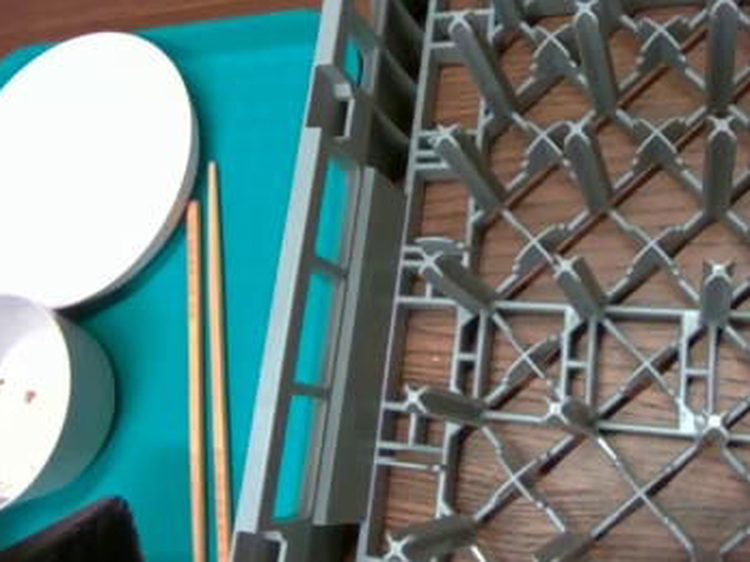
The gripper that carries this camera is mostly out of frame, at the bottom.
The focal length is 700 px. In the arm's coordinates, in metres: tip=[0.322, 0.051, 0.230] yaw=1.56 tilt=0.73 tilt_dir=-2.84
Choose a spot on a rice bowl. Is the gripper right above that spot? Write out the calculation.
Rice bowl: pixel (3, 413)
Going straight down, the gripper lands at: (612, 489)
Gap right in the image ≈ -0.343 m
Gap up in the image ≈ 0.036 m
Image right, in the arm's axes = (cos(yaw), sin(yaw)) = (cos(1.56), sin(1.56)) = (0.011, 1.000)
Image up, in the arm's axes = (-sin(yaw), cos(yaw)) = (-1.000, 0.011)
Move = gap right * image right + gap up * image up = -0.343 * (0.011, 1.000) + 0.036 * (-1.000, 0.011) = (-0.040, -0.343) m
New position = tip + move = (0.322, 0.051) + (-0.040, -0.343) = (0.282, -0.292) m
Length of the move = sqrt((-0.040)^2 + (-0.343)^2) = 0.345 m
Lined up (within 0.02 m)? 0.345 >= 0.02, so no
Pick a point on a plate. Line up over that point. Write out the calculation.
Plate: pixel (72, 167)
Going straight down, the gripper lands at: (612, 489)
Gap right in the image ≈ -0.331 m
Gap up in the image ≈ 0.191 m
Image right, in the arm's axes = (cos(yaw), sin(yaw)) = (cos(1.56), sin(1.56)) = (0.011, 1.000)
Image up, in the arm's axes = (-sin(yaw), cos(yaw)) = (-1.000, 0.011)
Move = gap right * image right + gap up * image up = -0.331 * (0.011, 1.000) + 0.191 * (-1.000, 0.011) = (-0.195, -0.329) m
New position = tip + move = (0.322, 0.051) + (-0.195, -0.329) = (0.127, -0.278) m
Length of the move = sqrt((-0.195)^2 + (-0.329)^2) = 0.382 m
Lined up before the move (within 0.02 m)? 0.382 >= 0.02, so no
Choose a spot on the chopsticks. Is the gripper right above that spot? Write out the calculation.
Chopsticks: pixel (219, 370)
Going straight down, the gripper lands at: (612, 489)
Gap right in the image ≈ -0.205 m
Gap up in the image ≈ 0.058 m
Image right, in the arm's axes = (cos(yaw), sin(yaw)) = (cos(1.56), sin(1.56)) = (0.011, 1.000)
Image up, in the arm's axes = (-sin(yaw), cos(yaw)) = (-1.000, 0.011)
Move = gap right * image right + gap up * image up = -0.205 * (0.011, 1.000) + 0.058 * (-1.000, 0.011) = (-0.060, -0.204) m
New position = tip + move = (0.322, 0.051) + (-0.060, -0.204) = (0.262, -0.153) m
Length of the move = sqrt((-0.060)^2 + (-0.204)^2) = 0.213 m
Lined up (within 0.02 m)? 0.213 >= 0.02, so no
